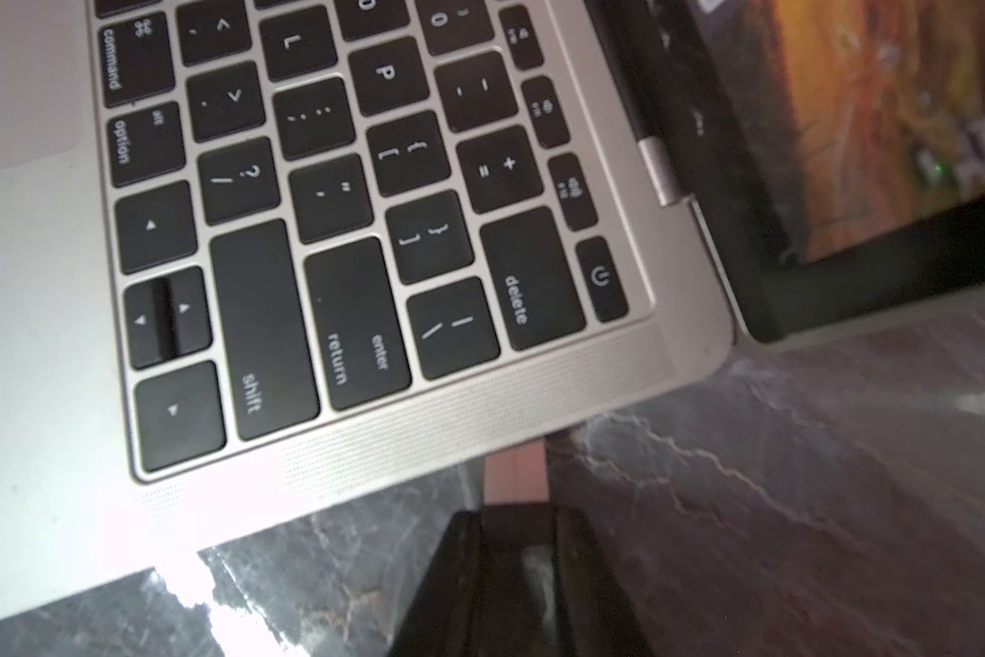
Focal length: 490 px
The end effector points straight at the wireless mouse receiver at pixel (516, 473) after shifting 0.1 centimetres right and 1.2 centimetres up.
